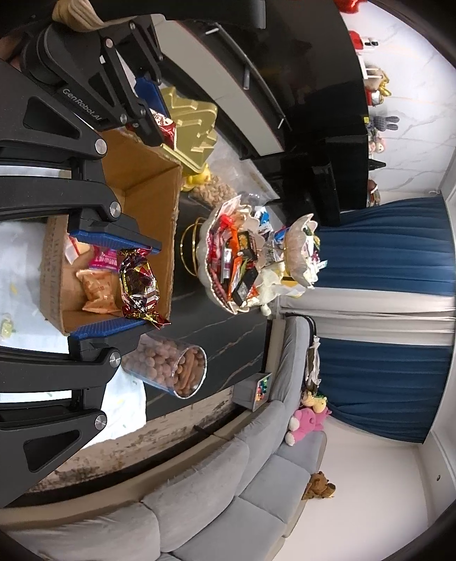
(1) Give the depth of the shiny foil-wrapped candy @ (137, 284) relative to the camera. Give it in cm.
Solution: Approx. 10.5 cm
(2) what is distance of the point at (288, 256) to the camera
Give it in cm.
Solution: Approx. 49.6 cm
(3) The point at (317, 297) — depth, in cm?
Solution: Approx. 225.9 cm
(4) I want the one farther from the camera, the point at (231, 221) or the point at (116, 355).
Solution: The point at (231, 221)
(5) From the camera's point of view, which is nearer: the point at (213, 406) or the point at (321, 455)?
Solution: The point at (213, 406)
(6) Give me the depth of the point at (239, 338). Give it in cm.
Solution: Approx. 78.4 cm
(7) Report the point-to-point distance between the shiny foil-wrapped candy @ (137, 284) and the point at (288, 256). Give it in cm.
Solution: Approx. 45.2 cm
